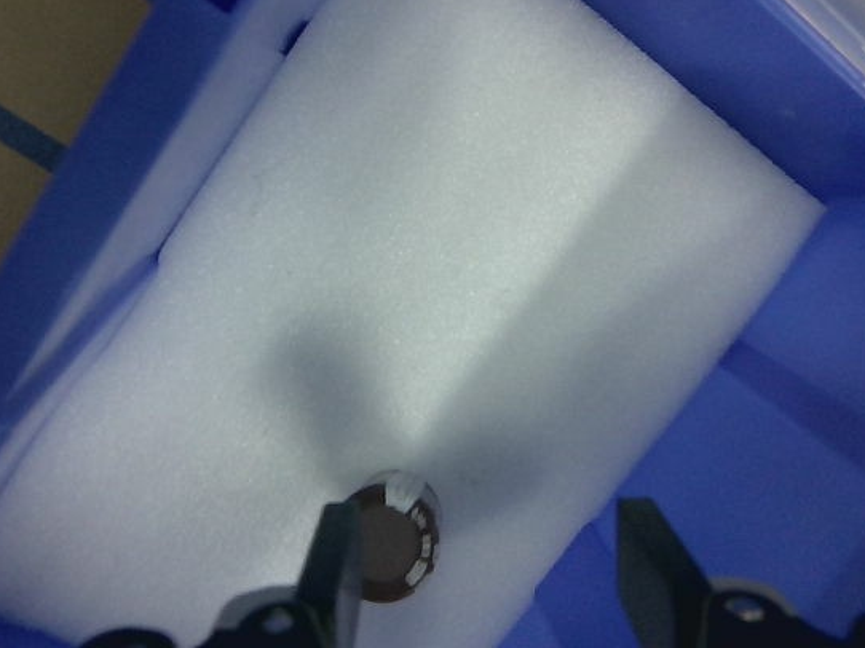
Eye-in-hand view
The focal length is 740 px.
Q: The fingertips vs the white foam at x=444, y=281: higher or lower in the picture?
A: Lower.
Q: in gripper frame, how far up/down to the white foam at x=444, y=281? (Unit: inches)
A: Up 2 in.
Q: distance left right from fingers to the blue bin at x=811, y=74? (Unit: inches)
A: Right 4 in.
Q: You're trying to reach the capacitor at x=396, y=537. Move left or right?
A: Left.
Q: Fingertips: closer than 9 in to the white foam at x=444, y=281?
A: Yes.
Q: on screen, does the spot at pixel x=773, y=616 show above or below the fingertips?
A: Below.
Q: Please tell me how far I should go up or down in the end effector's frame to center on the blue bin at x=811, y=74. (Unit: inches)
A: Up 4 in.
